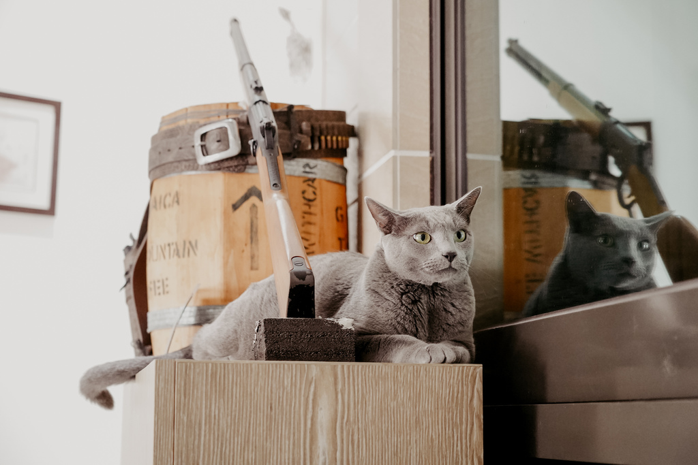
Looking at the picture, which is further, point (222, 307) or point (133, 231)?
point (133, 231)

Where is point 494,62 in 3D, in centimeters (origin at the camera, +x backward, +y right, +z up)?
(-117, 29, 34)

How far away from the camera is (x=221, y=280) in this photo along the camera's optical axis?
1.28 metres

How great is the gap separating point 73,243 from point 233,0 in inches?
40.6

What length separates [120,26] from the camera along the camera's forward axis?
2096mm

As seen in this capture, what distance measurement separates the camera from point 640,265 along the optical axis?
0.70 m

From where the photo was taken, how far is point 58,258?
197cm

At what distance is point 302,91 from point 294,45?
0.53 ft

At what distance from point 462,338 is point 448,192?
44 centimetres

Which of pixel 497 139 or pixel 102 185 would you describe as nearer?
pixel 497 139

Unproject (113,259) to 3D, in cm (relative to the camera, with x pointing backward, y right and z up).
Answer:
(-203, -82, -9)

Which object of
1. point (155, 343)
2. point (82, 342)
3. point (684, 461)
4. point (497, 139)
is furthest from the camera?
point (82, 342)

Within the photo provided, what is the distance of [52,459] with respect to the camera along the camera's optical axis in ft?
6.12

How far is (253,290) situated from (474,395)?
486 millimetres

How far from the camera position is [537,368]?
2.84ft

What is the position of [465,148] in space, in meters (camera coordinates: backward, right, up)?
(-1.23, 0.25, 0.18)

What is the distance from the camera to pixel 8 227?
1.93 metres

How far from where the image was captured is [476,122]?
121cm

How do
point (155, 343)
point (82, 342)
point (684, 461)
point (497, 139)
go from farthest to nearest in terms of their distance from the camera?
point (82, 342) → point (155, 343) → point (497, 139) → point (684, 461)

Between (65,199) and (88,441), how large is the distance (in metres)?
0.82

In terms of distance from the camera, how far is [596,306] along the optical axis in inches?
29.3

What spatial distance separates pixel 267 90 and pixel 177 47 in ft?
1.22

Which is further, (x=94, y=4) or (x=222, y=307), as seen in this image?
(x=94, y=4)
